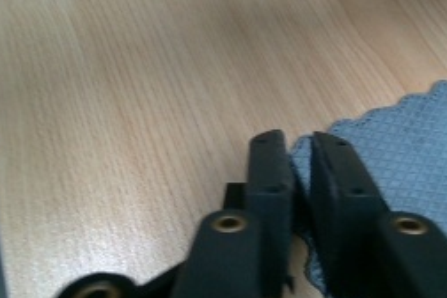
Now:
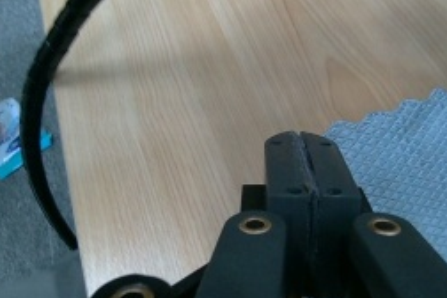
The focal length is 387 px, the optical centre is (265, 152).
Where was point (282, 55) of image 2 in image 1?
out of view
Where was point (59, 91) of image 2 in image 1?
out of view
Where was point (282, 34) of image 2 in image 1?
out of view
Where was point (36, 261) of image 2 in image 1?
hidden
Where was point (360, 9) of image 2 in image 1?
out of view
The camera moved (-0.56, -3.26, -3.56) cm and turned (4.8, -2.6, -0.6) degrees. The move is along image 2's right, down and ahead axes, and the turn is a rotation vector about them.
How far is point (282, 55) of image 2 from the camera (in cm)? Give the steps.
Same point in image 1: out of view, so can't triangulate
Depth by eye ≈ 20.9 cm
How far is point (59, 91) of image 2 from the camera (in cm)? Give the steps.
Same point in image 1: out of view, so can't triangulate
Depth by eye ≈ 19.3 cm
